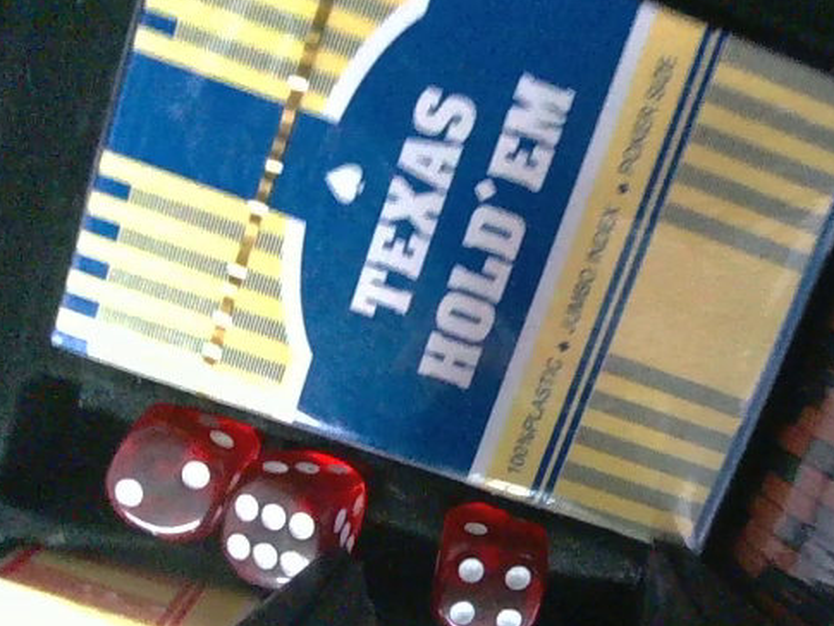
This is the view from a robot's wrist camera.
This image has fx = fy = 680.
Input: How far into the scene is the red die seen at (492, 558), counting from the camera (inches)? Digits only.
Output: 3.7
